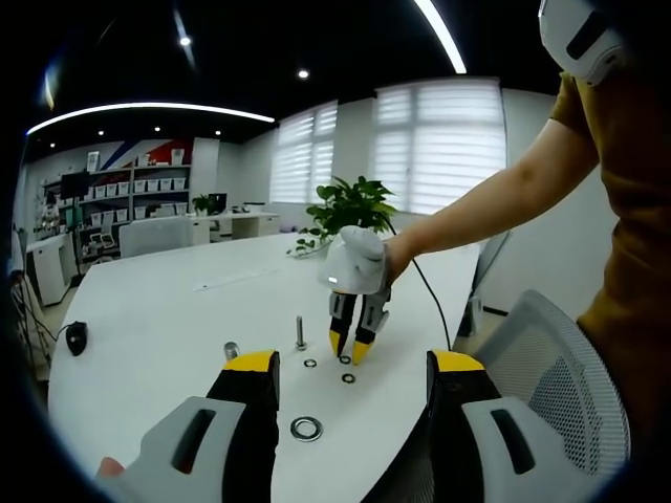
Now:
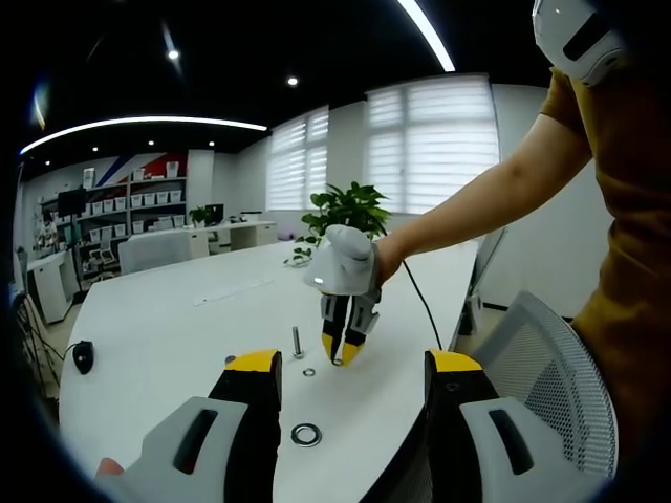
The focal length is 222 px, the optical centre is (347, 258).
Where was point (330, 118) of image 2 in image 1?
[339, 114]
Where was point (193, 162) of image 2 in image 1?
[198, 151]
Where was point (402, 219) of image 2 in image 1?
[407, 218]
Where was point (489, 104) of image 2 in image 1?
[498, 108]
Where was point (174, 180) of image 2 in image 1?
[179, 168]
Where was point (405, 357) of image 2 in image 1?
[408, 353]
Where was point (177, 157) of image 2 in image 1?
[183, 145]
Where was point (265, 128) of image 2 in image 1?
[273, 120]
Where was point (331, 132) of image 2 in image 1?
[339, 127]
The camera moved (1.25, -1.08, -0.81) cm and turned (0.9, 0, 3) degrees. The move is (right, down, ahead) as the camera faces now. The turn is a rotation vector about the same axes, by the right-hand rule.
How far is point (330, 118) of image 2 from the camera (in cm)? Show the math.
Match in image 1: (339, 114)
Lens distortion: too large to triangulate
Depth by eye ≈ 266.1 cm
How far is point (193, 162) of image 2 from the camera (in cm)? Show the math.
Match in image 1: (198, 151)
Lens distortion: too large to triangulate
Depth by eye ≈ 345.1 cm
